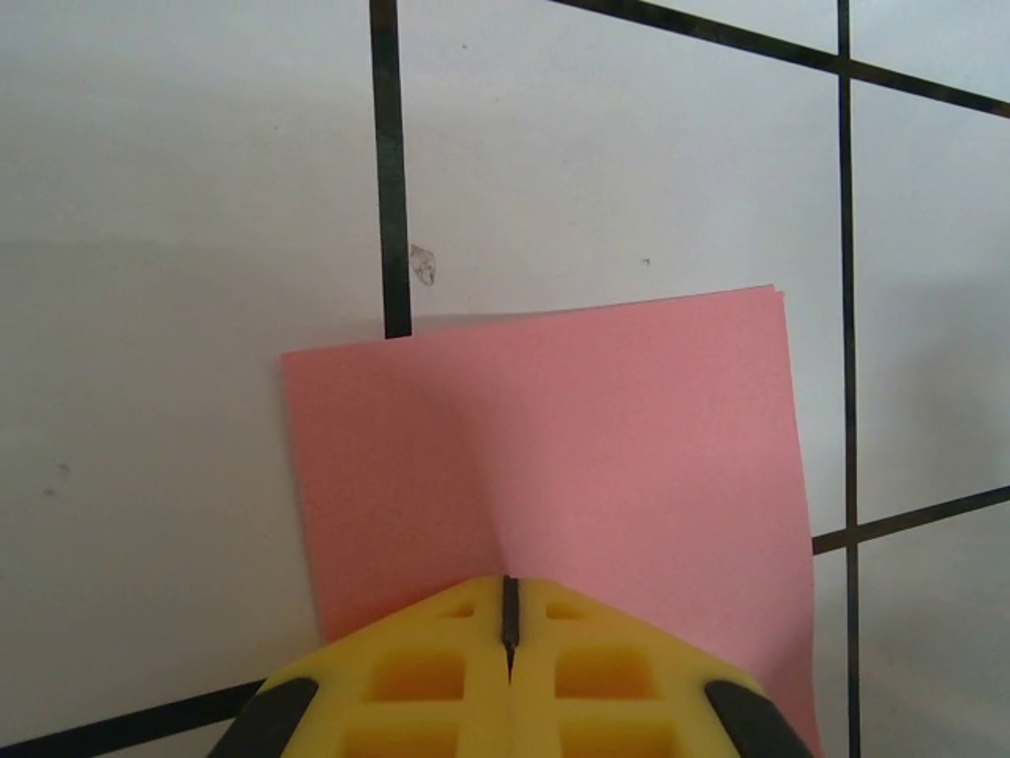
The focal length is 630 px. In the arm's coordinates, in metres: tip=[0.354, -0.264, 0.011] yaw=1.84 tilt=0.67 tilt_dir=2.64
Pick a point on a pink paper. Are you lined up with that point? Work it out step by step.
Pink paper: at (602, 450)
Where the gripper would land if it went straight down: (502, 604)
Error right in the picture ~ 0.019 m
Error up in the picture ~ 0.023 m
Picture right, in the arm's axes = (cos(yaw), sin(yaw)) = (cos(1.84), sin(1.84)) = (-0.266, 0.964)
Picture up, in the arm's axes = (-sin(yaw), cos(yaw)) = (-0.964, -0.266)
Move = error right * picture right + error up * picture up = 0.019 * (-0.266, 0.964) + 0.023 * (-0.964, -0.266) = (-0.027, 0.012) m
Goal = tip + move = (0.354, -0.264) + (-0.027, 0.012) = (0.327, -0.252) m
Distance to move = sqrt((-0.027)**2 + 0.012**2) = 0.030 m
Lined up (within 0.02 m)? 0.030 >= 0.02, so no
